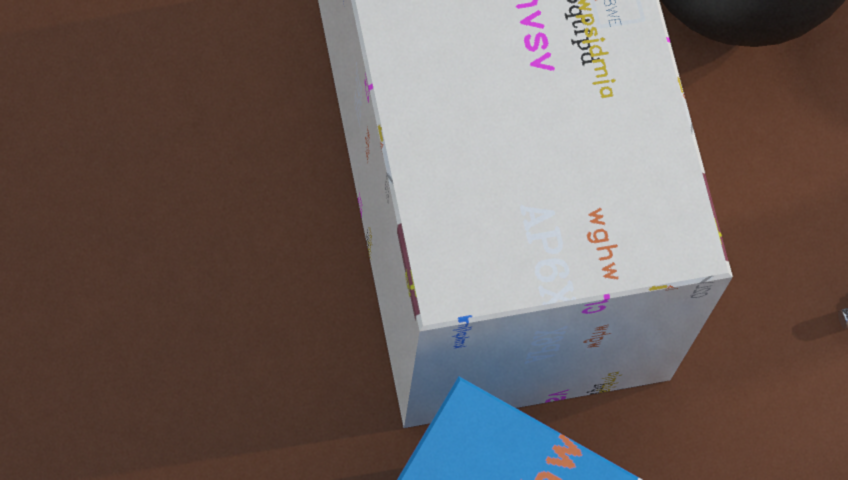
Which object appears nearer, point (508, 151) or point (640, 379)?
point (508, 151)

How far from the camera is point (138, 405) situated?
1.492 feet

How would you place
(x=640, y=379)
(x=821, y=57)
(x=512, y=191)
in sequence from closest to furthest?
1. (x=512, y=191)
2. (x=640, y=379)
3. (x=821, y=57)

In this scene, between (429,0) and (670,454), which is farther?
(670,454)

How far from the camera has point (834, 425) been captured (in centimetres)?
46.2

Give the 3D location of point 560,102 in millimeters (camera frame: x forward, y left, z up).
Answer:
(404, -28, 29)

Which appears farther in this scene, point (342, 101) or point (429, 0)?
point (342, 101)

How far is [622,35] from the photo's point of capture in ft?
1.35

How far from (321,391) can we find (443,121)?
0.287 feet

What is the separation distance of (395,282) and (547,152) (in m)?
0.04

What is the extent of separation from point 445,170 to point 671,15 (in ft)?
0.41

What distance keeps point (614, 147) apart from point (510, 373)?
5.9 cm

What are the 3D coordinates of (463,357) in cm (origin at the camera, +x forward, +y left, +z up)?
(41.0, -0.8, -2.5)

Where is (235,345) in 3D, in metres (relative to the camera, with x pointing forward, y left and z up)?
(0.461, 0.045, -0.025)

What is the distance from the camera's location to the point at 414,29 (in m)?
0.41

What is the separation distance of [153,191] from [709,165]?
0.14m

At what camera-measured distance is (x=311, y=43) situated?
0.49m

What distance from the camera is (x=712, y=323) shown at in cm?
46.9

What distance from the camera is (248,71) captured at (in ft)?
1.59

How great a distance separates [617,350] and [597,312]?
0.03 m

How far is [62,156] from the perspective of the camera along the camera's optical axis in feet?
1.56

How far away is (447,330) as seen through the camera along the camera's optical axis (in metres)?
0.39

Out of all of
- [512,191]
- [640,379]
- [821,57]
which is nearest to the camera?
[512,191]
